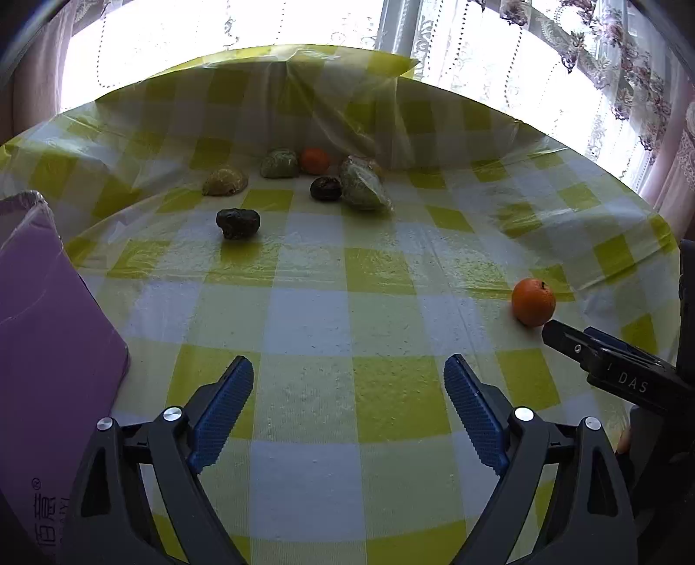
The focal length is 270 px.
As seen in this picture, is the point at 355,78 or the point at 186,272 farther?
the point at 355,78

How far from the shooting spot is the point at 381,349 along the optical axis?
0.174 metres

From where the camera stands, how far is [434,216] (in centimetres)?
32.0

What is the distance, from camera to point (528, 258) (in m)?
0.290

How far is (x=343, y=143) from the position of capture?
367mm

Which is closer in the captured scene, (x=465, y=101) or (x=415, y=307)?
(x=415, y=307)

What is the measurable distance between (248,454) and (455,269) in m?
0.232

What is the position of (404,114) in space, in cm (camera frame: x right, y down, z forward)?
(8.5, -27.0, 34.6)

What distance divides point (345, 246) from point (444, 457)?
0.628 ft

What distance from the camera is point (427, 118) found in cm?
35.1

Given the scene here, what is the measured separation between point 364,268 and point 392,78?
29.2 cm

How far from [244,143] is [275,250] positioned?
234mm

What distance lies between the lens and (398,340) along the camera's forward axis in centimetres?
18.1

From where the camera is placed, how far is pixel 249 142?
1.114 feet

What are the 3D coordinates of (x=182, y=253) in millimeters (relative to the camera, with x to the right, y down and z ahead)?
(-153, -32, 210)

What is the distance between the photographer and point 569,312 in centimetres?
23.2

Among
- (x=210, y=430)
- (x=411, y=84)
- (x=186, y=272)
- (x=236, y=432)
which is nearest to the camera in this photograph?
(x=210, y=430)

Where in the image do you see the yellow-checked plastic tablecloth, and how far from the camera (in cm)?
[348, 313], 19.2 cm
